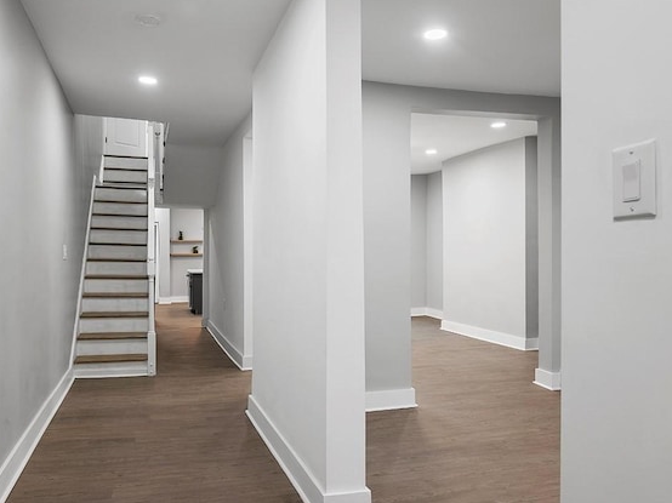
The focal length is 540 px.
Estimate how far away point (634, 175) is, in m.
0.872
